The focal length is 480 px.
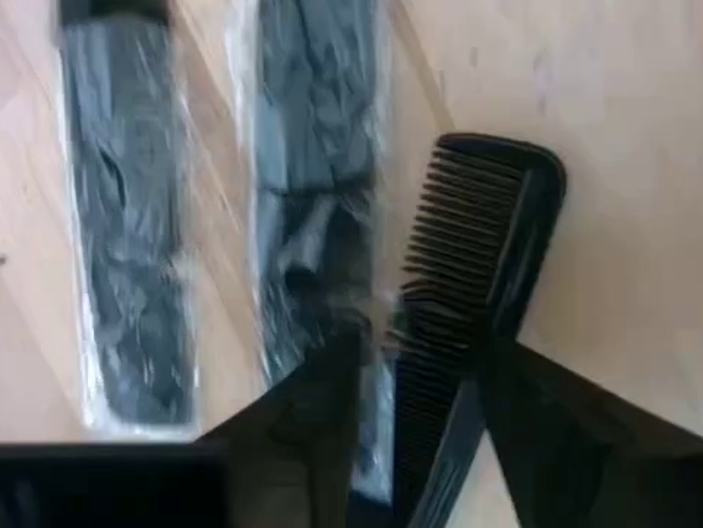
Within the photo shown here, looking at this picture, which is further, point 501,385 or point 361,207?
point 361,207

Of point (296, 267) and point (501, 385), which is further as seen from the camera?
point (296, 267)

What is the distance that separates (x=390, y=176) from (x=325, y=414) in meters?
0.079

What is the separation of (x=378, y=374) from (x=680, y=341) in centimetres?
8.1

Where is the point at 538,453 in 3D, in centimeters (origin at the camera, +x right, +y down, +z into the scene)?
(2.9, 3.0, 7.1)

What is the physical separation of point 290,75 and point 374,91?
0.074 ft

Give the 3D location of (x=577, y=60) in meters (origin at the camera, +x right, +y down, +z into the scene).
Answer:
(0.053, -0.048, 0.107)

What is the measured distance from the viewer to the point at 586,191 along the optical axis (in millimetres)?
113

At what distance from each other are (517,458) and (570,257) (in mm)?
60

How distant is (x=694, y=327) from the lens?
113 millimetres

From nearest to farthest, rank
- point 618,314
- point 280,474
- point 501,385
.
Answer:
point 280,474, point 501,385, point 618,314

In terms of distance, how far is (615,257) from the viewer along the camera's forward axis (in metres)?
0.115

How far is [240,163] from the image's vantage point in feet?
0.470

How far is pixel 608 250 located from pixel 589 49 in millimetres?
48

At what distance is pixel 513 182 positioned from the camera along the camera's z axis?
114 millimetres

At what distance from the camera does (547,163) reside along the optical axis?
0.110 meters

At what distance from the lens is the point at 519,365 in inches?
3.15

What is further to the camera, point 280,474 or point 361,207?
point 361,207

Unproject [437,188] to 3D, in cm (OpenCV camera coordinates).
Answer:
(2.3, -2.0, 12.3)

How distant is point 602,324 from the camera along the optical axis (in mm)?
120

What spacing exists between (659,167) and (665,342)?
0.146 ft

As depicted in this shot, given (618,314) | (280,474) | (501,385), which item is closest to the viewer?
(280,474)

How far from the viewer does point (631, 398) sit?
0.402ft
